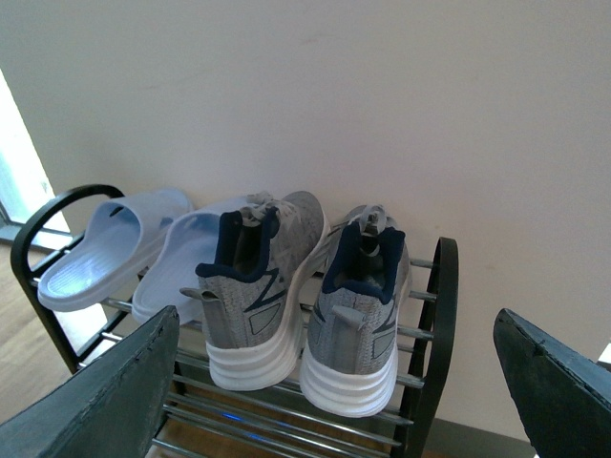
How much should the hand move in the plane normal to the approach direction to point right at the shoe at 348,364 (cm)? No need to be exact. Right 2 centimeters; down 16 centimeters.
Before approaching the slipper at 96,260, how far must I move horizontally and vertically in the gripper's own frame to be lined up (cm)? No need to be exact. Left 26 centimeters; down 18 centimeters.
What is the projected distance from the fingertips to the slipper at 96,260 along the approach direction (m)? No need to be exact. ~0.30 meters.
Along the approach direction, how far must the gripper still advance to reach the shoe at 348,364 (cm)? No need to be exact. ~12 centimeters.
